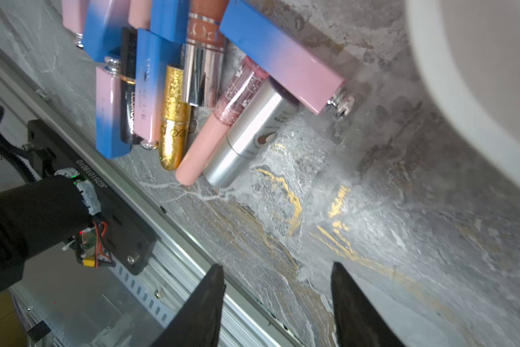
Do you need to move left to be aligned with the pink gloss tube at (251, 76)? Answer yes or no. yes
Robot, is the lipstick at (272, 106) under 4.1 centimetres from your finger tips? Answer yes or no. no
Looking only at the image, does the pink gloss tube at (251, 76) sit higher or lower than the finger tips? higher
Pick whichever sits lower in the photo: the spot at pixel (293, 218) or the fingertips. the fingertips
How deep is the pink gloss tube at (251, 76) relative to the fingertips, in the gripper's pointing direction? about 6.5 centimetres
